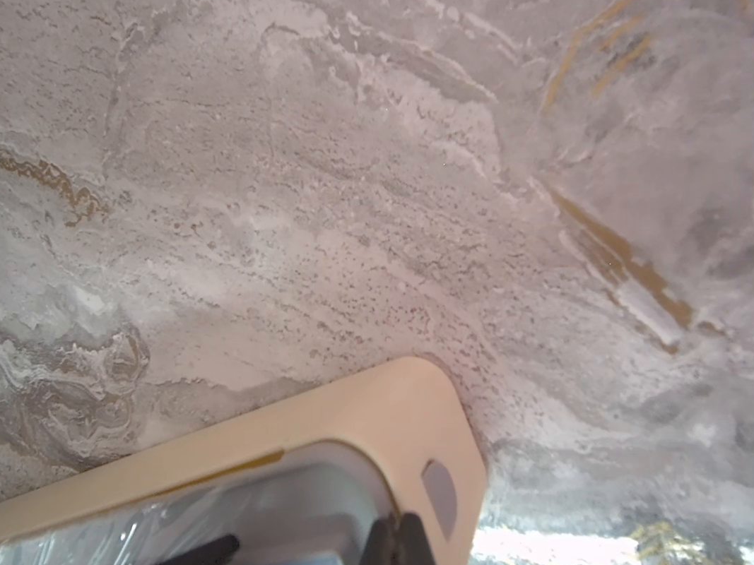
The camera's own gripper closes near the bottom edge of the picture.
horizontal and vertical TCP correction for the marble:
6 cm to the right, then 6 cm up.
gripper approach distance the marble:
7 cm.
